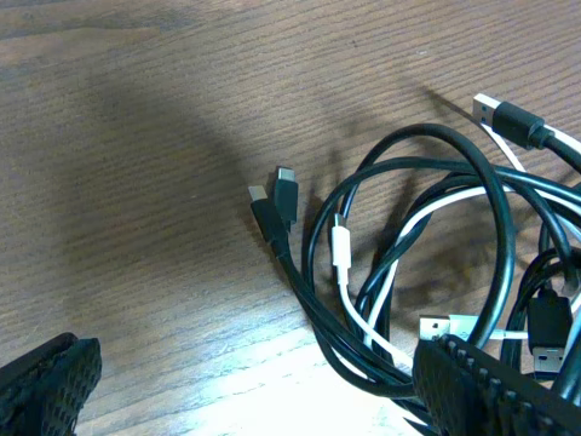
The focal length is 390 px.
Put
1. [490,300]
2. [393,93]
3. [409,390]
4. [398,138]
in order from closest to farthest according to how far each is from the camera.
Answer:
[490,300] → [409,390] → [398,138] → [393,93]

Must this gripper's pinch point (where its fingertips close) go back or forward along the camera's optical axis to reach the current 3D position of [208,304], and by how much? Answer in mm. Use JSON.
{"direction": "forward", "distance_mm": 85}

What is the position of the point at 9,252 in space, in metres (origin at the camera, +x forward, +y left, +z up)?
(0.164, 0.125, -0.015)

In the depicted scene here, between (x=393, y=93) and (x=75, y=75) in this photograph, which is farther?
(x=393, y=93)

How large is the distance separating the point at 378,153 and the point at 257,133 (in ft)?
0.195

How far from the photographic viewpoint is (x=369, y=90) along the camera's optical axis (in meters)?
0.211

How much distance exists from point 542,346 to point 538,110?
139 mm

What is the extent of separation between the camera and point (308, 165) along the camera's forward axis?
0.651 ft

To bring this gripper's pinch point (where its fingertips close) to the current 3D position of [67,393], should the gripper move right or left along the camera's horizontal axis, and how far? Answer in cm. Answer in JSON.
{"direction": "left", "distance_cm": 3.6}

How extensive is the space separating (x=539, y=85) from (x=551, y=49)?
0.025 metres

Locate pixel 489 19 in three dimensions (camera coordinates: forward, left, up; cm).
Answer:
(23.1, -11.3, 11.3)

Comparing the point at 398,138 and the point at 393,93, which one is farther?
the point at 393,93

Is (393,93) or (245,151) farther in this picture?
(393,93)

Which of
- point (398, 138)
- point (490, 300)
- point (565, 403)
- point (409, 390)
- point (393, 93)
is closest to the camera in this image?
point (565, 403)

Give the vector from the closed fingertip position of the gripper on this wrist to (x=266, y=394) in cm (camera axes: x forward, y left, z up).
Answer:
(8.6, 0.3, -4.8)

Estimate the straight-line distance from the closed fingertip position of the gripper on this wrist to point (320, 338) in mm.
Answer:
83

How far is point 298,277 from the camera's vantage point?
0.163 metres

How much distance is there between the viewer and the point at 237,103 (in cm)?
19.5

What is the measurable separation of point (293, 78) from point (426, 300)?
132mm

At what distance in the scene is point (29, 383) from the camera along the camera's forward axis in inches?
2.60

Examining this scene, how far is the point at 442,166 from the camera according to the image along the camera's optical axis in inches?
6.37

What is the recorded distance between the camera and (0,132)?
169 millimetres

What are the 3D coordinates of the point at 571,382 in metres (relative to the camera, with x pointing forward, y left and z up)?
(0.127, -0.086, -0.050)

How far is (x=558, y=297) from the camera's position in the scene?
0.559ft

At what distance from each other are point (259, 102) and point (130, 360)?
13.7 cm

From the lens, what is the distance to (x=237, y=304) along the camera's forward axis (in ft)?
0.600

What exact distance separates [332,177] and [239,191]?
4.8 cm
